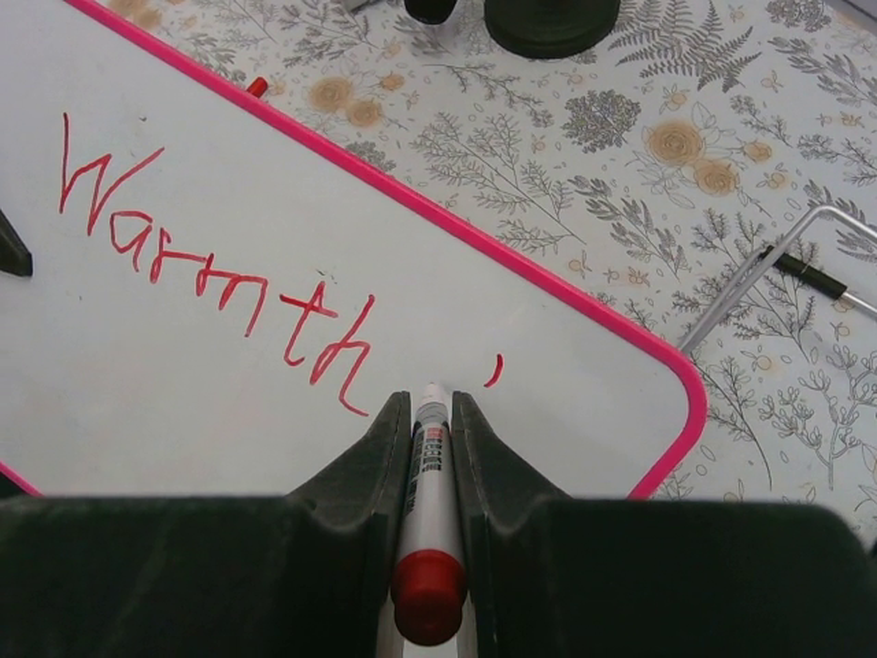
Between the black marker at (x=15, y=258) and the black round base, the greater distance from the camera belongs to the black round base.
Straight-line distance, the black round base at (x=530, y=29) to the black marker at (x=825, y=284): 299 millimetres.
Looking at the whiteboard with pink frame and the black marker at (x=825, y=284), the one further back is the black marker.
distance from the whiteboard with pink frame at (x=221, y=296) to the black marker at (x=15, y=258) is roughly 119 millimetres
